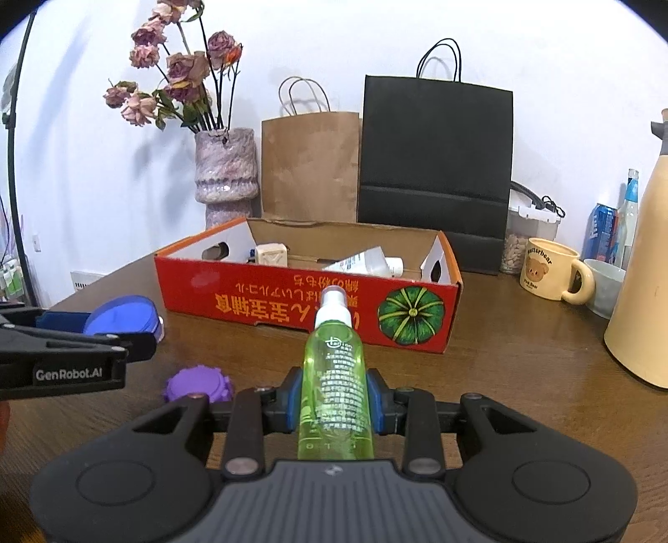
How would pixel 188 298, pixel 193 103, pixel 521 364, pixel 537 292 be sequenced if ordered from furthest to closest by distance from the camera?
pixel 193 103, pixel 537 292, pixel 188 298, pixel 521 364

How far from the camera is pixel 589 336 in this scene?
30.2 centimetres

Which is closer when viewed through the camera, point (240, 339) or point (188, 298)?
point (240, 339)

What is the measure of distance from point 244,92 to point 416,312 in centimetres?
62.4

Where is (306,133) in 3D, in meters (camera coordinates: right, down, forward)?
(-0.055, -0.317, 0.525)

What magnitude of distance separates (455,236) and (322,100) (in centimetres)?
38.1

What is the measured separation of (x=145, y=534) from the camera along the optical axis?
0.103ft

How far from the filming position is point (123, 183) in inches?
28.51

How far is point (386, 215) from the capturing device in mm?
501

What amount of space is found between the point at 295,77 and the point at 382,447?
0.670m

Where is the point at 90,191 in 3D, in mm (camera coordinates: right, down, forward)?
(-837, -378, 764)

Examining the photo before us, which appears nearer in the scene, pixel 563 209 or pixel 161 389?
pixel 161 389

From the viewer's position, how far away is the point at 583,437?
0.167 m

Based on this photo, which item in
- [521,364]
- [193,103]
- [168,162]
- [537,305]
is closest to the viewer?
[521,364]

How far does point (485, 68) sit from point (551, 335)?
51.9cm

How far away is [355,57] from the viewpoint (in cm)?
48.2

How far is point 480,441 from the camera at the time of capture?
64mm

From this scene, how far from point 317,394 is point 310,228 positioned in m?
0.407

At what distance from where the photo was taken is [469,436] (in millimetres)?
75

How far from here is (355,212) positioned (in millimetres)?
552

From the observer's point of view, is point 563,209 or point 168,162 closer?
point 563,209

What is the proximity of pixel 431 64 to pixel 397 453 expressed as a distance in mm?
646

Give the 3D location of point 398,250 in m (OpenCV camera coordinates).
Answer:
(0.097, -0.080, 0.472)
